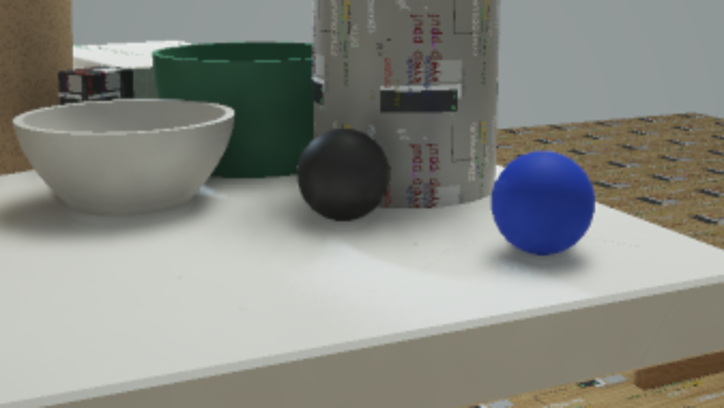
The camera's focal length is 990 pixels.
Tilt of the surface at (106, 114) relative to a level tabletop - 76 deg
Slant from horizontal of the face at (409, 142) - 90 deg
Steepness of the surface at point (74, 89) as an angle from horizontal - 90 deg
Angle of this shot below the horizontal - 15 deg
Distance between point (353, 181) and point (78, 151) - 114 millimeters
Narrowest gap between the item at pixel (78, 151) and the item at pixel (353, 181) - 40 millimeters
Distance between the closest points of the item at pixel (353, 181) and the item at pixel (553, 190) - 53 millimeters
